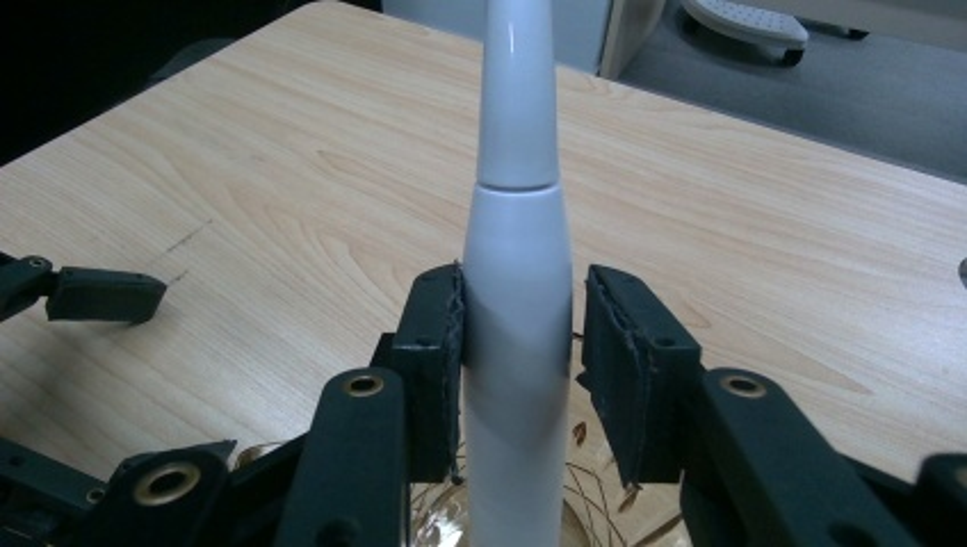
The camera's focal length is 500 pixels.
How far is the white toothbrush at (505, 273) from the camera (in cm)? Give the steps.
True size ~ 2.0 cm
Edges: (464, 273), (571, 273)
Apparent size = 571 - 464 = 107 px
Depth = focal length * true size / apparent size = 500 * 2.0 / 107 = 9.3 cm
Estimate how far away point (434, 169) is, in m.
0.31
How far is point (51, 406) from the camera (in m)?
0.22
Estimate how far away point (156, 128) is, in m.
0.34
